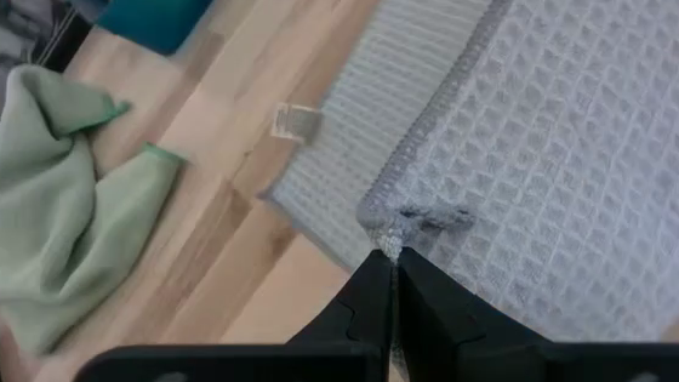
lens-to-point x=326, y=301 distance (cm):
22.8
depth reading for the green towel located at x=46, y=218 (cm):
34.3
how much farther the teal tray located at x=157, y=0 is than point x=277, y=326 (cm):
9.0
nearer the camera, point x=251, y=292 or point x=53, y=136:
point x=251, y=292
